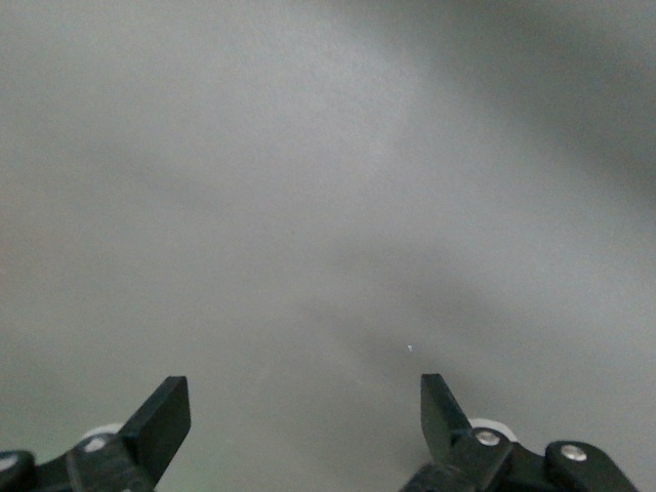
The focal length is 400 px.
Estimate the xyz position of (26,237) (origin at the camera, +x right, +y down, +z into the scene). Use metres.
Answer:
(-0.396, -0.017, 0.511)

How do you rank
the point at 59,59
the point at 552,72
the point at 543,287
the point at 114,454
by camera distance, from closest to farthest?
the point at 114,454, the point at 552,72, the point at 543,287, the point at 59,59

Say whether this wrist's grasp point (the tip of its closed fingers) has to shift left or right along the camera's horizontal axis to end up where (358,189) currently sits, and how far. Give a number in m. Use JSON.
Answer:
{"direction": "right", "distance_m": 0.040}

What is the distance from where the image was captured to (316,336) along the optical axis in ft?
1.566

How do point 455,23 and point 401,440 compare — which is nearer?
point 455,23

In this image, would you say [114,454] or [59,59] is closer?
[114,454]

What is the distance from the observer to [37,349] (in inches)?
21.56

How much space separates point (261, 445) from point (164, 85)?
45.9 cm

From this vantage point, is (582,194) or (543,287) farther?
(543,287)

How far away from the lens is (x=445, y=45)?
388 millimetres

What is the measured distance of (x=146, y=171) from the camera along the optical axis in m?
0.466

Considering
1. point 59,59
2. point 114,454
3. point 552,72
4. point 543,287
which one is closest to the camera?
point 114,454

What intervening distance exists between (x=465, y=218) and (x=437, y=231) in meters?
0.032

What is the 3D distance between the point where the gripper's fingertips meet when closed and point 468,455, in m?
0.080

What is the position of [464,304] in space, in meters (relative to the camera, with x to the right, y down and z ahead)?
(0.149, 0.061, 0.441)

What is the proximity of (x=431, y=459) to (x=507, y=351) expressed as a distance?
169mm

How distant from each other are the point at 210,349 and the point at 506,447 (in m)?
0.455

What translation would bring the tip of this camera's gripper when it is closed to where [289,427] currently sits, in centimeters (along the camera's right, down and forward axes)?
(-4.3, 16.7, 34.6)

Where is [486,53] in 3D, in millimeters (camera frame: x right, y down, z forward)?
(151, -192, 384)

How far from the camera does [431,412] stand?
0.452ft

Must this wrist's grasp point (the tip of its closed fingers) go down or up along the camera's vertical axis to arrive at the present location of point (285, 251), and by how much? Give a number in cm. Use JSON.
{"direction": "up", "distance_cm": 6.1}

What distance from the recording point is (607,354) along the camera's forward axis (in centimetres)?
42.9

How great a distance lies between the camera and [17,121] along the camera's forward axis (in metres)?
0.477

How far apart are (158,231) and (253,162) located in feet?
0.487

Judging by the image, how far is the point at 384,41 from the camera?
395 mm

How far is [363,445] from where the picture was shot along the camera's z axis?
1.639 feet

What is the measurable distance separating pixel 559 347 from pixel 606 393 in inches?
2.94
